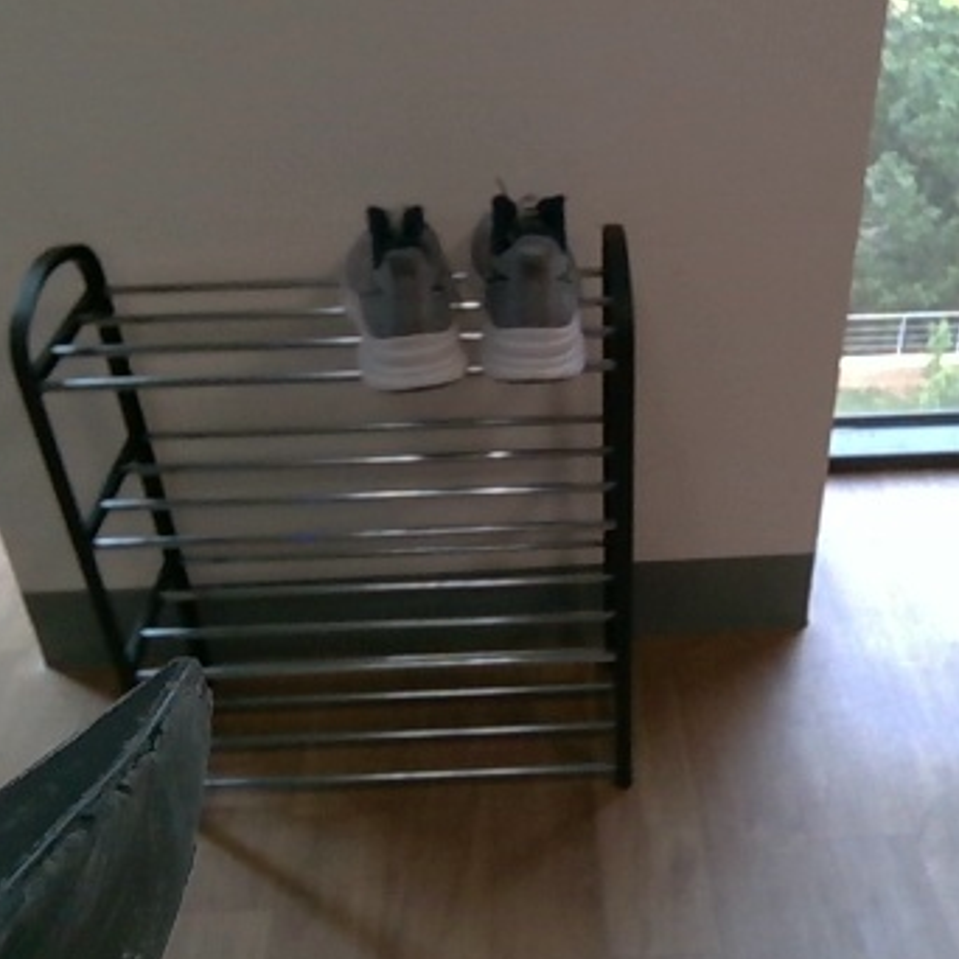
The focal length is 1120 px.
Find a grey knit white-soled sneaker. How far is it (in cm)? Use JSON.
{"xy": [399, 276], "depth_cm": 79.9}
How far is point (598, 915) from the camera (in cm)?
95.3
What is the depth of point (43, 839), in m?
0.074
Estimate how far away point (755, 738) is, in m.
1.120
